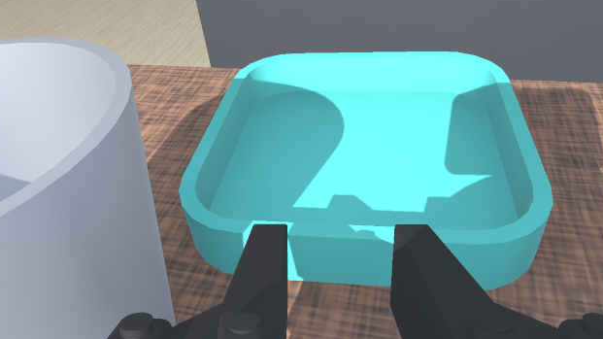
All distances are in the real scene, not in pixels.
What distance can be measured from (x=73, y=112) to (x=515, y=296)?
0.127 m

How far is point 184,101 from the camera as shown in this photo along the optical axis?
233mm

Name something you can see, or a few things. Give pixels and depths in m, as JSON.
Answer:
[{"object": "cup", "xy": [78, 211], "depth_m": 0.072}, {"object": "tray", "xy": [369, 165], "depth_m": 0.178}]

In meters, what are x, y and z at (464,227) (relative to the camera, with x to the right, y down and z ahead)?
(0.052, 0.019, 0.150)

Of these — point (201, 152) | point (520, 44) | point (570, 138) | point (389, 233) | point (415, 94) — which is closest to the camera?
point (389, 233)

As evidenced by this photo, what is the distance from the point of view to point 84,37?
225.9cm

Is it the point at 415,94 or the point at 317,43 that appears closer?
the point at 415,94

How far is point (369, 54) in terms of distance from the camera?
21.1cm

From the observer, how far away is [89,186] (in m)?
0.072

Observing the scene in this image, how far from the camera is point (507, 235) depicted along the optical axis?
0.406 feet

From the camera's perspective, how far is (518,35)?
43.5 centimetres

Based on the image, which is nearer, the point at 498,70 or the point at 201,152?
the point at 201,152

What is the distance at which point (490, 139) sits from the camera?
0.603ft

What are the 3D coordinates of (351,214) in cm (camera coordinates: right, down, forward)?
(1.7, 1.5, 15.9)

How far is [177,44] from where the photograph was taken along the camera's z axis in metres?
2.103

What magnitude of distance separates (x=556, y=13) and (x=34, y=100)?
0.436m

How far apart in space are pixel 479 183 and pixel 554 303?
4.9 centimetres
